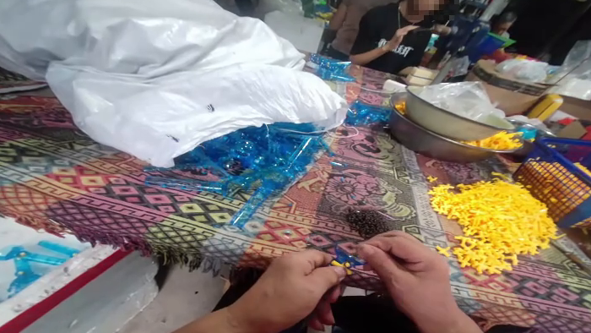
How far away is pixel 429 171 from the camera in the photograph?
60.4cm

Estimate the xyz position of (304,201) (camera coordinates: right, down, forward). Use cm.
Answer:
(1.4, 7.6, 41.7)

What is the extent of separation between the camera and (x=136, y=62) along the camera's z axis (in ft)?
1.32

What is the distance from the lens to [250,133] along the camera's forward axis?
0.52 metres

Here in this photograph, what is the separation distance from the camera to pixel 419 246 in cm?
23.9

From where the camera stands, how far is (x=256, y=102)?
483mm

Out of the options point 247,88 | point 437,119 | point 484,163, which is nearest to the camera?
point 247,88

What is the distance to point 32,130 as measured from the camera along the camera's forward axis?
444 mm

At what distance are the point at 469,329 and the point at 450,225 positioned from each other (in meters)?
0.27

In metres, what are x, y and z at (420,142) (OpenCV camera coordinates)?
(0.301, -0.072, 0.653)

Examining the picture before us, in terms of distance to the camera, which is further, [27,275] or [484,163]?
[484,163]

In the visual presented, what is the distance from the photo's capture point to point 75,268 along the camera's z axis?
0.37 metres

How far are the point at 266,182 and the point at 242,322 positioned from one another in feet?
0.88

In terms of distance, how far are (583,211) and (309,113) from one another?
1.856 ft

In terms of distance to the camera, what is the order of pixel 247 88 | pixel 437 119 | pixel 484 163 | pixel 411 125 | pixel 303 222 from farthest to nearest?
1. pixel 484 163
2. pixel 411 125
3. pixel 437 119
4. pixel 247 88
5. pixel 303 222

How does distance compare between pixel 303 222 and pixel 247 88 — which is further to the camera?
pixel 247 88

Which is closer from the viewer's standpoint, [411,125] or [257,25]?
[257,25]

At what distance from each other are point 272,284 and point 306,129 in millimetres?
446

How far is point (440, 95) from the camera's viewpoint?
0.60 m

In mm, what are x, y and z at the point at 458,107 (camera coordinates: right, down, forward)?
(361, -169, 616)

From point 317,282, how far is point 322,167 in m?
0.33

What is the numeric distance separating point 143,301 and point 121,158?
63.2cm

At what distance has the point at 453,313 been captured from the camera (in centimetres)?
20.6
